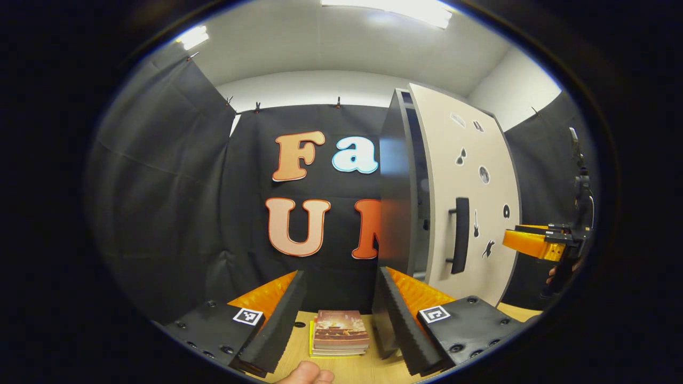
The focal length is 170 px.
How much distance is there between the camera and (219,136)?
2.434 feet

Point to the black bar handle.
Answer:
(459, 234)

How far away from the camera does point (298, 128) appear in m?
0.87

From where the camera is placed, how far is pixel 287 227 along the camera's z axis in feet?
2.46

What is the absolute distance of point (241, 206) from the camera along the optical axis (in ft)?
2.53

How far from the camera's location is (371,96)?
1.48 metres

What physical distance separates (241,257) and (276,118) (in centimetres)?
92.0

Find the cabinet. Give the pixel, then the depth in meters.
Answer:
(396, 186), 0.424 meters

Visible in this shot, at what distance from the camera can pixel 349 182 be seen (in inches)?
30.18

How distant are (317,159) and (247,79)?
87.61 inches

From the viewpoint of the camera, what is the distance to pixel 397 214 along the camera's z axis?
1.304 feet

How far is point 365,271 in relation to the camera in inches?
27.24

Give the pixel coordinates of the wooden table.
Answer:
(351,368)

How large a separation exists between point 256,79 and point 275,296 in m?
2.63

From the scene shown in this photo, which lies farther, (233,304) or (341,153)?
(341,153)

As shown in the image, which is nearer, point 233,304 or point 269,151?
point 233,304

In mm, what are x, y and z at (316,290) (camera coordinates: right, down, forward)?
(-118, 535, 703)

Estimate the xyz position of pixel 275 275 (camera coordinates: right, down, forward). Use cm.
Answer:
(-33.6, 47.1, 73.5)

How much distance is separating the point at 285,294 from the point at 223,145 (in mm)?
1019

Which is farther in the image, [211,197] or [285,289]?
[211,197]
